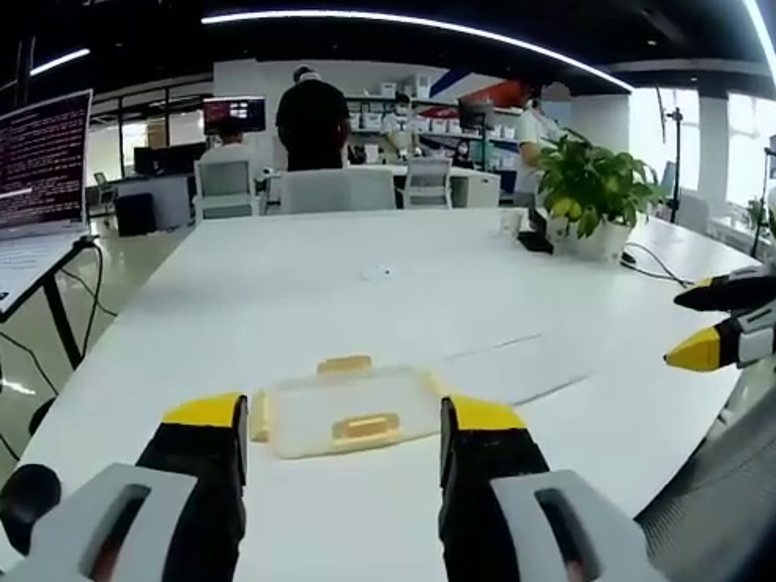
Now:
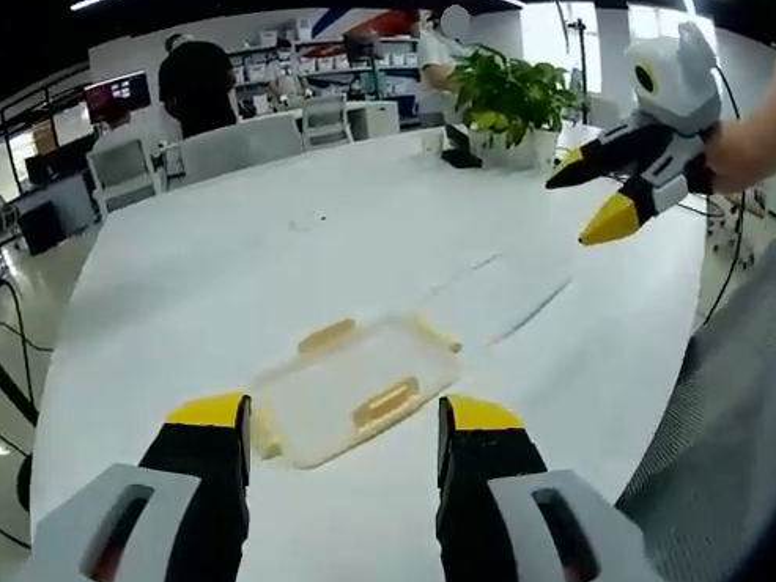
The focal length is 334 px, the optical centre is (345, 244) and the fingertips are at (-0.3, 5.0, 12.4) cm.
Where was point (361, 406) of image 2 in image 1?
[342, 421]
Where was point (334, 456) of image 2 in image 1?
[310, 456]
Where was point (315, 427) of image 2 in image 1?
[304, 430]
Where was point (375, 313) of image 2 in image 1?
[393, 362]
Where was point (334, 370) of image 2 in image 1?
[339, 394]
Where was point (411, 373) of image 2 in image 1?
[395, 411]
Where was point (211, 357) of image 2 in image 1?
[244, 359]
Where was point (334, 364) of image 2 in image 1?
[341, 389]
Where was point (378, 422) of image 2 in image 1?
[354, 441]
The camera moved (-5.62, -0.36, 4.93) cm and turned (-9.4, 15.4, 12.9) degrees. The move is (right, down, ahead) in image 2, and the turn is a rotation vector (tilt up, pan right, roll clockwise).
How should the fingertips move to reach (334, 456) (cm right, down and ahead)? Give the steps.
Match in image 1: (310, 456)
Lens distortion: large, but it has little effect on this depth
With the camera's turn undone = (310, 456) rotated by (9.4, -15.4, -12.9) degrees = (264, 405)
Shift in x = 264 − 334 = -70 px
Pixels from centre = 264 − 345 = -81 px
Depth = (focal length × move right − pixels from centre × move ahead) / shift = (334 × (-5.62) − (-81) × 4.93) / (-70) = (-1877.08 − (-399.33)) / (-70) = -1477.75 / (-70) = 21.1 cm
Right of the camera ≈ -0.8 cm
Down from the camera ≈ 15.8 cm
From the fingertips = (right, down, depth) − fingertips = (-0.8, 15.8, 21.1) − (-0.3, 5.0, 12.4) = (-0.5, 10.8, 8.7) cm
Would closing now pinch that exact spot? no
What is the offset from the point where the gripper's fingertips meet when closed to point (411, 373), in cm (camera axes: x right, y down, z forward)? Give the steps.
Match in image 1: (395, 411)
Lens distortion: too large to triangulate
Estimated depth ≈ 28.1 cm
Right of the camera ≈ 6.0 cm
Down from the camera ≈ 11.6 cm
From the fingertips = (right, down, depth) − fingertips = (6.0, 11.6, 28.1) − (-0.3, 5.0, 12.4) = (6.3, 6.6, 15.7) cm
Would closing now pinch that exact spot? no
